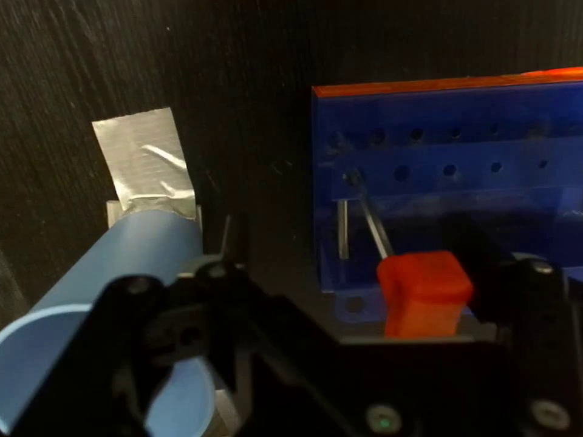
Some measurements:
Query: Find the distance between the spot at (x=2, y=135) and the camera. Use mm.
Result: Looks like 254 mm.
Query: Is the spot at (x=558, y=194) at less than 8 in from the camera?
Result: No
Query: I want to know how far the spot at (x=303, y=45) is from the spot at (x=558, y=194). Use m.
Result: Roughly 0.177 m in a straight line.
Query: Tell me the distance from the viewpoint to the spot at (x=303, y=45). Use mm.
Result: It's roughly 243 mm from the lens.
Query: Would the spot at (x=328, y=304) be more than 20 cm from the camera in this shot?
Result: Yes
